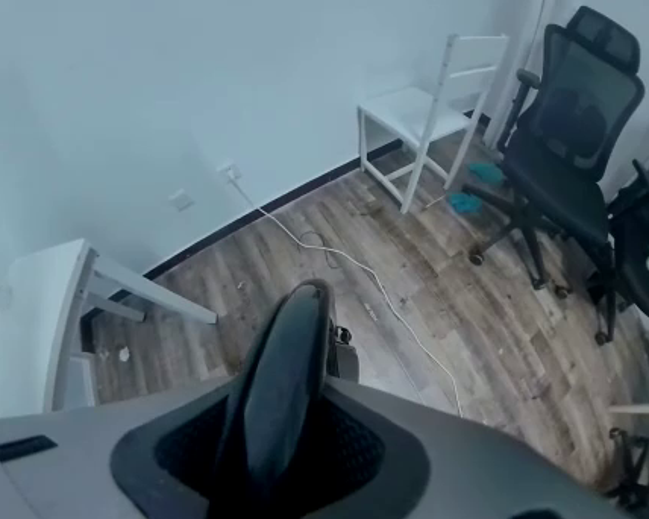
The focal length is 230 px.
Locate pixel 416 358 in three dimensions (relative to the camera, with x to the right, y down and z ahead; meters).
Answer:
(0.401, 0.416, 0.926)

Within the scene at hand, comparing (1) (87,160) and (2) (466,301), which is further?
(2) (466,301)

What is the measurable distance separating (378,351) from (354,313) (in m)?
0.194

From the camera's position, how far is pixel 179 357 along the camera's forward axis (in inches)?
37.19

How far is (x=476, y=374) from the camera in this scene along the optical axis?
34.74 inches

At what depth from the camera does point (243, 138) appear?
2.760ft

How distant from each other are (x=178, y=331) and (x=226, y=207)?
2.324ft

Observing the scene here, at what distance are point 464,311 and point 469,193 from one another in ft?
2.124

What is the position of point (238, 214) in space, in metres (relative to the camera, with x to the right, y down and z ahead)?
(-0.459, -0.247, 1.165)

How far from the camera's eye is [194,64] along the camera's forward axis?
52.0 cm

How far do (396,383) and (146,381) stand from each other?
4.041 ft

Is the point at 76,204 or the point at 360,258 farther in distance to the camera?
the point at 360,258

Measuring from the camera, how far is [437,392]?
0.863 metres

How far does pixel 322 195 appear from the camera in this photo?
1310 millimetres

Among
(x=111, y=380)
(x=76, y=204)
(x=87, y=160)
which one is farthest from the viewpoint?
(x=111, y=380)

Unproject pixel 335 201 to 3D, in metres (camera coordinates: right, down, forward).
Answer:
(0.070, -0.330, 1.287)

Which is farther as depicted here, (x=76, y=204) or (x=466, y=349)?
(x=466, y=349)

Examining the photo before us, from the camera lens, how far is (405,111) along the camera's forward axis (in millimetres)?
959

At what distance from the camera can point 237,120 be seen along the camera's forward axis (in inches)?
30.03

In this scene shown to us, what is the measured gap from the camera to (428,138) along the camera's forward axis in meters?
0.809

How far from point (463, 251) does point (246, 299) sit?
44.18 inches

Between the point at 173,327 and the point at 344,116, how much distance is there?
4.590ft

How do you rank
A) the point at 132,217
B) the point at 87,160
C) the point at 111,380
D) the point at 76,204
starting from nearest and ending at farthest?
1. the point at 87,160
2. the point at 76,204
3. the point at 132,217
4. the point at 111,380
